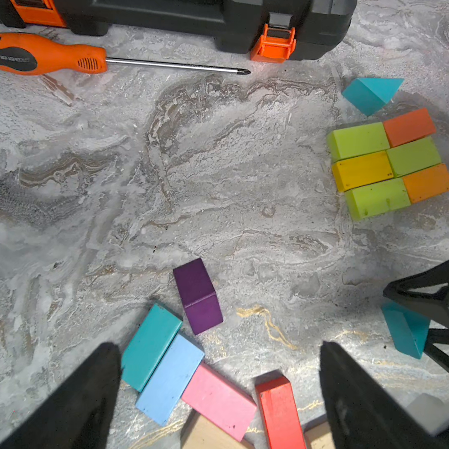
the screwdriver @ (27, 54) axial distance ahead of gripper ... 8.6 inches
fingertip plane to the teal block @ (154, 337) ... 3.9 inches
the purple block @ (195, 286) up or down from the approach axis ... Down
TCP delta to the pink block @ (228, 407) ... Right by 0.2 inches, down by 6.4 inches, forward by 2.9 inches
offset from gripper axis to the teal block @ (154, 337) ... Left by 2.2 inches, down by 4.5 inches
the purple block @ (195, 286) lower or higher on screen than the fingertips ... Higher
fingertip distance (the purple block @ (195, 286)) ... 5.9 inches
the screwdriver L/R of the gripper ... Left
